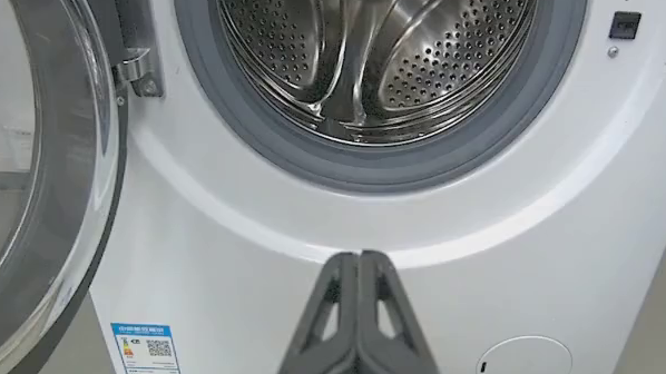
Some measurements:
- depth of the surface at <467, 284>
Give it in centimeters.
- Close to 55.8 cm.
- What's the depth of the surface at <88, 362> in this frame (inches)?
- Depth: 29.6 in.
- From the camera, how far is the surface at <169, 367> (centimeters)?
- About 64.6 cm from the camera.
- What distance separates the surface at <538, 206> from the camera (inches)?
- Estimated at 20.5 in.
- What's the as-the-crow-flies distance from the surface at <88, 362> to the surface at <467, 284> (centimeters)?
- Best guess: 53.5 cm.
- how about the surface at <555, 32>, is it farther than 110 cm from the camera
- No.
